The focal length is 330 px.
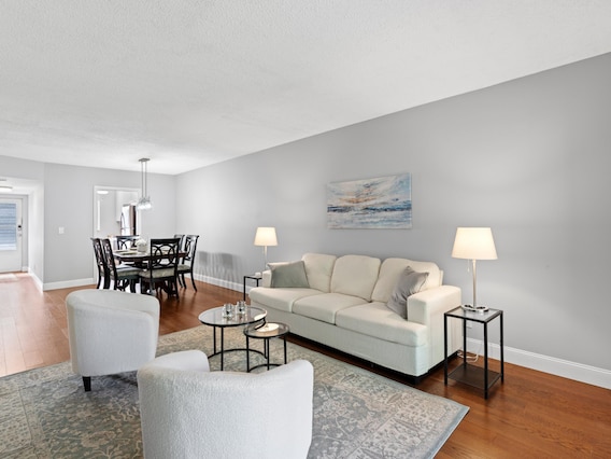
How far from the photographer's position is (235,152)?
5.68 metres

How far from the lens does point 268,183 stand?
544cm

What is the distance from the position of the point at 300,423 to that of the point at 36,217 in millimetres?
8560

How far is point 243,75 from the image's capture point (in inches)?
110

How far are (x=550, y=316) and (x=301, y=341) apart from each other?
2.29 meters

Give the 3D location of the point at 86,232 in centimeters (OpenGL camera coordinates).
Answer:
(-459, -5, -675)

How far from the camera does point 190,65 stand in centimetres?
259

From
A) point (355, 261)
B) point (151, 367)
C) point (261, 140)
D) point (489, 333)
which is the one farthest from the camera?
point (261, 140)

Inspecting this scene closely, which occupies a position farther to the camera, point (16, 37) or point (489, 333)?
point (489, 333)

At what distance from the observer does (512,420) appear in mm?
2133

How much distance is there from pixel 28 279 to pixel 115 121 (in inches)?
239

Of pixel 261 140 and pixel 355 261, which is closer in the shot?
pixel 355 261

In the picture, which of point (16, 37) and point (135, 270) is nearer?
point (16, 37)

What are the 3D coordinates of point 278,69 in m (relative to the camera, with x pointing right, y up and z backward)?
(-0.23, 1.32, -2.68)

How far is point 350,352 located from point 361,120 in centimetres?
268

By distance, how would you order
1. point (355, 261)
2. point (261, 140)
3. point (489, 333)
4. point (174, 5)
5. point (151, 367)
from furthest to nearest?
1. point (261, 140)
2. point (355, 261)
3. point (489, 333)
4. point (174, 5)
5. point (151, 367)

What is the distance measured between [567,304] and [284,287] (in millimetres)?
2744

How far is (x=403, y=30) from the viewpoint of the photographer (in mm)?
2173

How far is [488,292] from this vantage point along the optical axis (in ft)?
10.1

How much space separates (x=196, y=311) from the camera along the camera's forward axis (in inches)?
184

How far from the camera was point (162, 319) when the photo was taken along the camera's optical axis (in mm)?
4313

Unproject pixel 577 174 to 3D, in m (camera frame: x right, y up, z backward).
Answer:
(2.17, 0.44, -2.64)

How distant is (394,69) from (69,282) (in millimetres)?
7125
